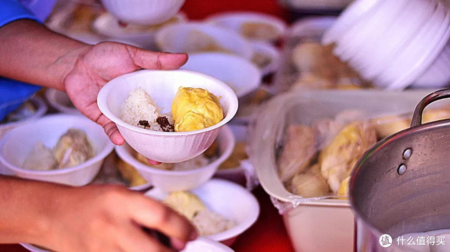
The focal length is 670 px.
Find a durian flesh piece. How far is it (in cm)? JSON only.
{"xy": [345, 151], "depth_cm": 73.0}
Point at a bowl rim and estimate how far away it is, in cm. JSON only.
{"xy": [153, 133], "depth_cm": 58.7}
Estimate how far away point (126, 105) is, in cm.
63.8
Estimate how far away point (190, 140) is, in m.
0.599
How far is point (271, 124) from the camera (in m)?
0.791
